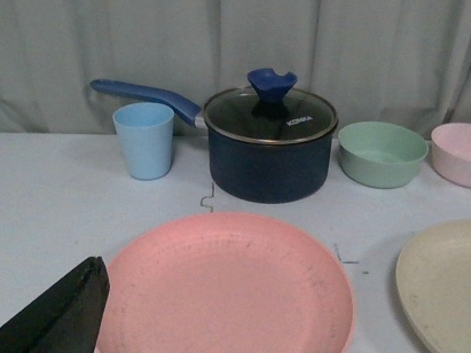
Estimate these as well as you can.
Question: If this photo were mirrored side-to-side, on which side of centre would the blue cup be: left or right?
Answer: right

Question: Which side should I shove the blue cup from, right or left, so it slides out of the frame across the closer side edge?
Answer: right

